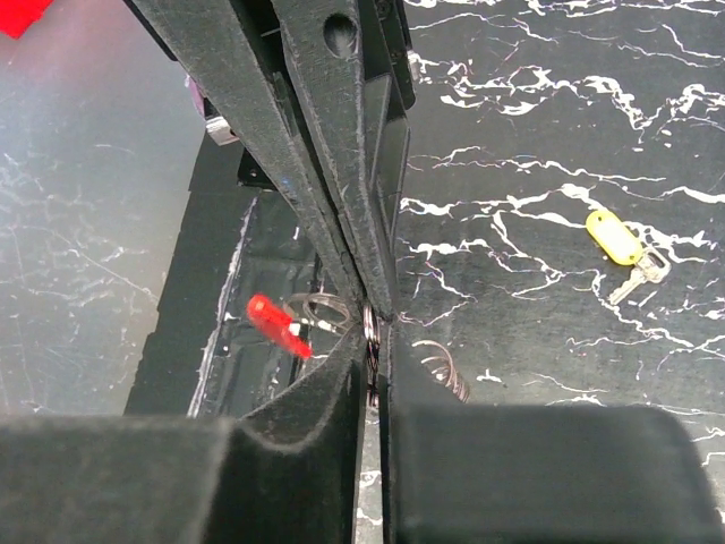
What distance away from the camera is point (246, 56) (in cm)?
12.0

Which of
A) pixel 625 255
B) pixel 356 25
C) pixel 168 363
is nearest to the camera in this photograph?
pixel 356 25

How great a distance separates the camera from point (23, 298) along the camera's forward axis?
0.423m

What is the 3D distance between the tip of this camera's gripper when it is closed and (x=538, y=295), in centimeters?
23.5

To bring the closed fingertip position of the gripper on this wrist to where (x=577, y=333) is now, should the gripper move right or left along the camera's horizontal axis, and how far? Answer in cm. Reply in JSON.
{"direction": "right", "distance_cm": 14.8}

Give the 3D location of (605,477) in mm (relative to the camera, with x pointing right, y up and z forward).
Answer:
(15, -13, 30)

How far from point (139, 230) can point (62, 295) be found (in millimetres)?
79

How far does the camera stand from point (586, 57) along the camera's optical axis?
41.0 cm

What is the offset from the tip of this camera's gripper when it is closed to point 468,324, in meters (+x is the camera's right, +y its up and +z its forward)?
(0.073, -0.019, 0.201)

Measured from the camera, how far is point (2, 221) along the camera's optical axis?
0.455 metres

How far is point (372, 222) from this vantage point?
134 millimetres

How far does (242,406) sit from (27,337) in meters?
0.193

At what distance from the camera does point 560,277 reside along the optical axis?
350 mm

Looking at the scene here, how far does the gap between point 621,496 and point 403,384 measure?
66 mm

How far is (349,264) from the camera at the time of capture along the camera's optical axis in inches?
5.56

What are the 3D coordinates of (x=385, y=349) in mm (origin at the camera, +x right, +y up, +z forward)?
(6, -19, 120)

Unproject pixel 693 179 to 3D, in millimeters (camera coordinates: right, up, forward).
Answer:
(255, 71, 357)

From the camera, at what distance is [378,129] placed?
0.491 ft

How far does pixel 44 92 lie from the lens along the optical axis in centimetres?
50.1

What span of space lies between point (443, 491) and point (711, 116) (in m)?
0.461

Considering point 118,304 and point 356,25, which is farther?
point 118,304

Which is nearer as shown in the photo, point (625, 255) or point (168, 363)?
point (625, 255)

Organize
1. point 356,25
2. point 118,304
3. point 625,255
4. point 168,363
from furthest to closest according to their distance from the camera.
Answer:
point 118,304, point 168,363, point 625,255, point 356,25

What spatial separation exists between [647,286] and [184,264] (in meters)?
0.354

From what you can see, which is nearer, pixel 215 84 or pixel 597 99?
pixel 215 84

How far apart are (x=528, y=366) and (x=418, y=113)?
0.229m

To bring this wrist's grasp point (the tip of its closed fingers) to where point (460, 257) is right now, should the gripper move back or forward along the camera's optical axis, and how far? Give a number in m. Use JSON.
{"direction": "forward", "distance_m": 0.220}
